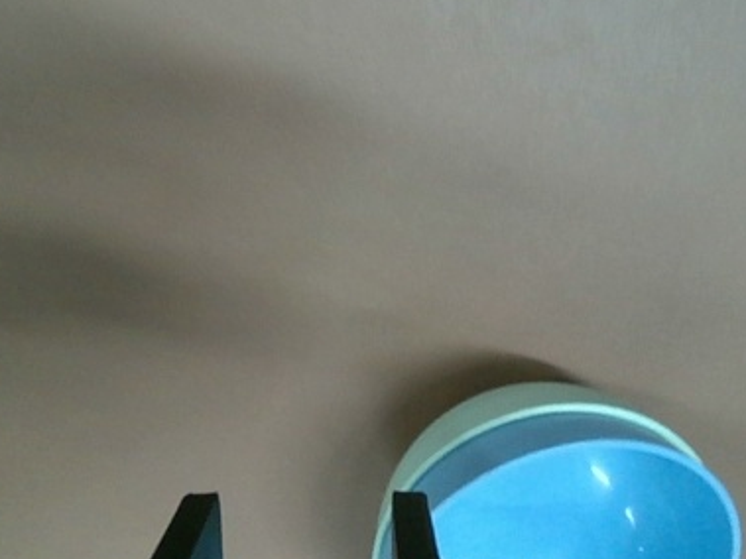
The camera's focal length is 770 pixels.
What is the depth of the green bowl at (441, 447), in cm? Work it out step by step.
Physical size ≈ 12.6 cm
Edges: (376, 523), (734, 509)
Apparent size = sqrt((734 - 376)^2 + (523 - 509)^2) = 358 px
Distance from the camera = focal length * physical size / apparent size = 770 * 12.6 / 358 = 27.1 cm
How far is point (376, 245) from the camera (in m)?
0.30
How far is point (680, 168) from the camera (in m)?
0.30
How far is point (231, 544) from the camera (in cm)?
33.4
